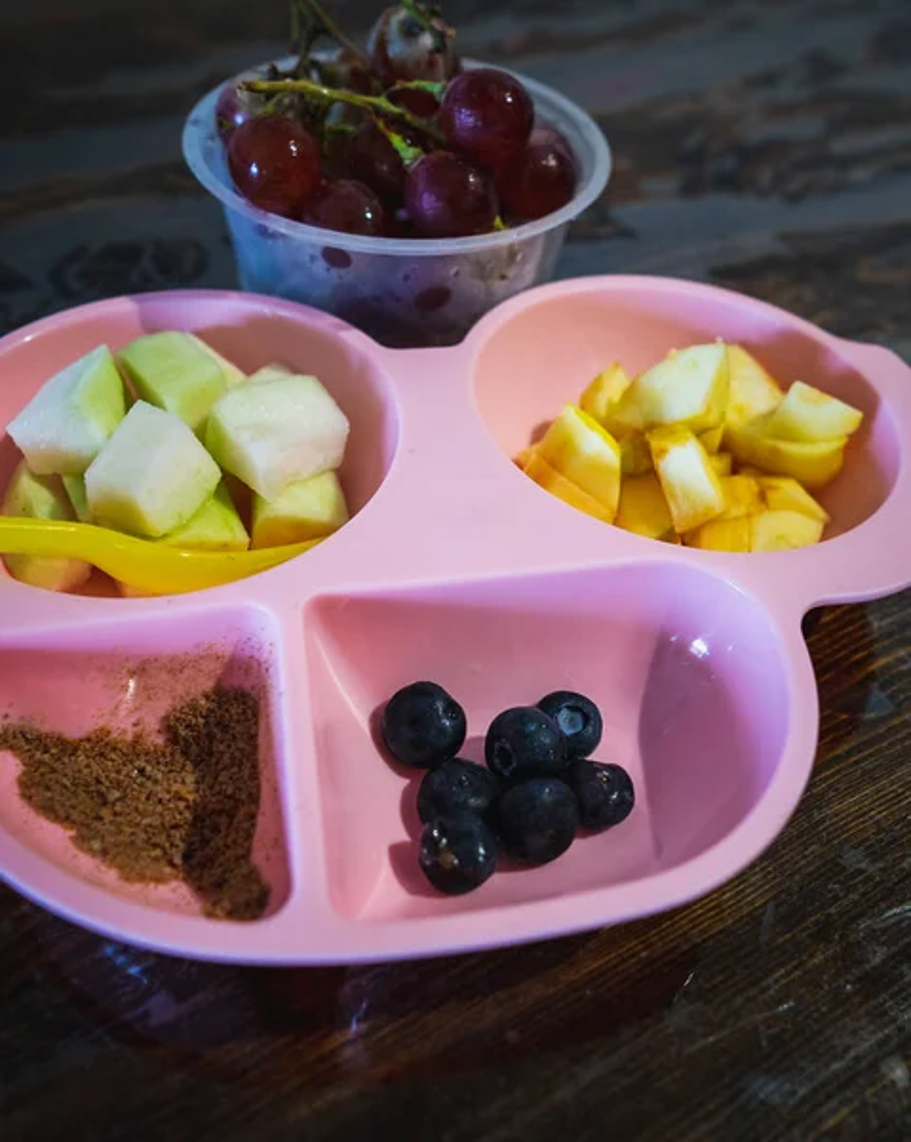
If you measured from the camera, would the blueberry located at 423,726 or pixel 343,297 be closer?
blueberry located at 423,726
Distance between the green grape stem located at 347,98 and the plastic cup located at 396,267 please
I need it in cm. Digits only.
3.8
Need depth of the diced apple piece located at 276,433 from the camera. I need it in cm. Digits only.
31.6
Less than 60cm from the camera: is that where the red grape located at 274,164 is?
yep
